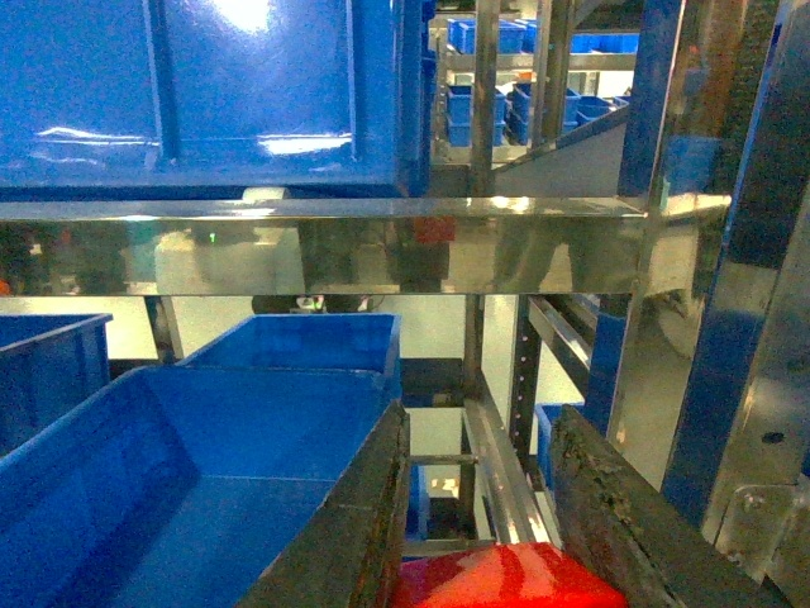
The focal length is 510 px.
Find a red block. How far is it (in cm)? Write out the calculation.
Pixel: (506, 580)
Edge pixels: (399, 575), (595, 575)
Apparent span = 595 - 399 = 196 px
True span ≈ 2.9 cm
Distance from the camera = focal length * true span / apparent span = 510 * 2.9 / 196 = 7.5 cm
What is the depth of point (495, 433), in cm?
81.5
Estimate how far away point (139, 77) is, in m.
0.26
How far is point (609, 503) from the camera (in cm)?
7.3
